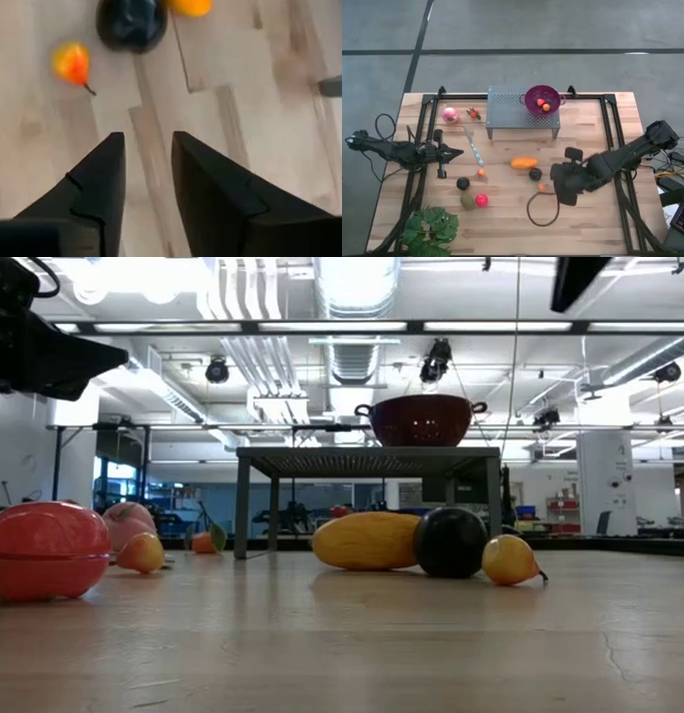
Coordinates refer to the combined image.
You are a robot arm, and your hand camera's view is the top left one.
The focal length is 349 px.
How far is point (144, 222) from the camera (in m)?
0.302
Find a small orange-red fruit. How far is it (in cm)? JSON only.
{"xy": [70, 63], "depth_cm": 26.9}
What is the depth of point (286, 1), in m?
0.332
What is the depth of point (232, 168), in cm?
7.9
